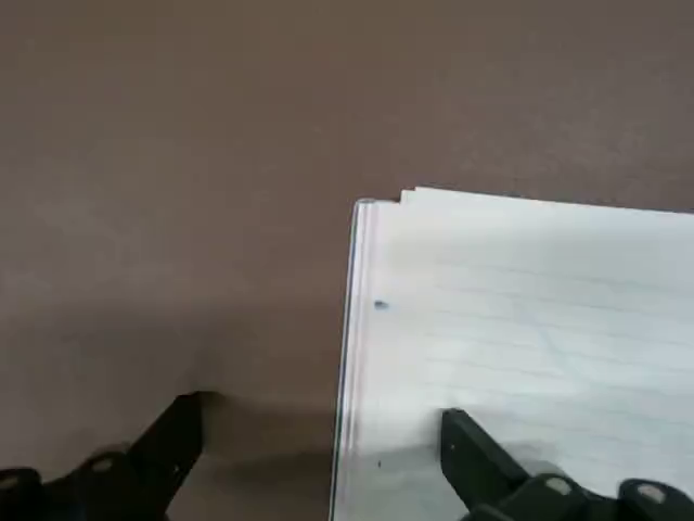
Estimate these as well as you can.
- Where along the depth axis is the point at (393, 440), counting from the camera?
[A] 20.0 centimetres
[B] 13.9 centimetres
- [B] 13.9 centimetres
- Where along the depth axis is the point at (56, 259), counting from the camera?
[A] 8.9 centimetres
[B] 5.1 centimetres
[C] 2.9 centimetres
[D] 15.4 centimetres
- [D] 15.4 centimetres
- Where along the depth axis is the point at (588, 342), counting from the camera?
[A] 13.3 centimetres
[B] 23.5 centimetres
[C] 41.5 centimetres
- [A] 13.3 centimetres
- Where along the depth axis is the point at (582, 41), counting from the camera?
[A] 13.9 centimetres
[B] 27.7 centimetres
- [A] 13.9 centimetres
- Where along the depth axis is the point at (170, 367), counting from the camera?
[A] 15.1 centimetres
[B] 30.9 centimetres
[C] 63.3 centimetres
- [A] 15.1 centimetres
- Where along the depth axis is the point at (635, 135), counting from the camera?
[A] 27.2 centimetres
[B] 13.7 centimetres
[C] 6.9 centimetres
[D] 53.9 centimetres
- [B] 13.7 centimetres
